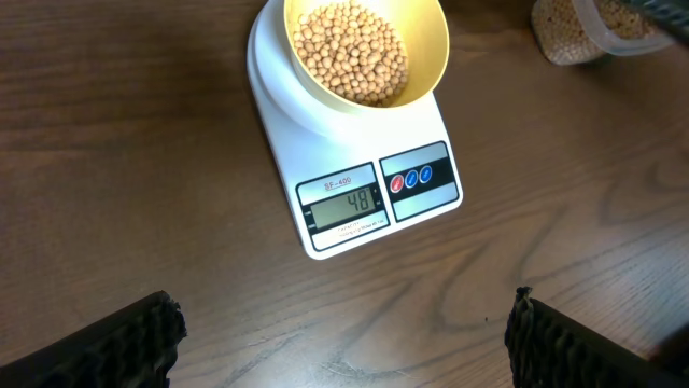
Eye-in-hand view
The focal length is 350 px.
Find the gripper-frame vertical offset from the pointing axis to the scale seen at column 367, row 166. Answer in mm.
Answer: 33 mm down.
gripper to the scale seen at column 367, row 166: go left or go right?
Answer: Right.
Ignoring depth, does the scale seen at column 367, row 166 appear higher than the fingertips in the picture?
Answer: Yes.
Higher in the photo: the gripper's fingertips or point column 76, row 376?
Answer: The gripper's fingertips.
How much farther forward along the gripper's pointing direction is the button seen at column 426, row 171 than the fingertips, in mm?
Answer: Around 211 mm.
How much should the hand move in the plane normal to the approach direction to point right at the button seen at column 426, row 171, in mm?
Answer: 69 mm to the right; 44 mm down.
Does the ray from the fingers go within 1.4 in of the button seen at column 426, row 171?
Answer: No.
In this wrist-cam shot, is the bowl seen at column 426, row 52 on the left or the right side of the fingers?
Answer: Right.
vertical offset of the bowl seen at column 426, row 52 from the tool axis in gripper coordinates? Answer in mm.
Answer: 52 mm up.
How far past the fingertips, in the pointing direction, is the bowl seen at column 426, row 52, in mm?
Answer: Around 217 mm.
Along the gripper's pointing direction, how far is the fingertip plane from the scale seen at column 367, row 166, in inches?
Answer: Around 8 in.
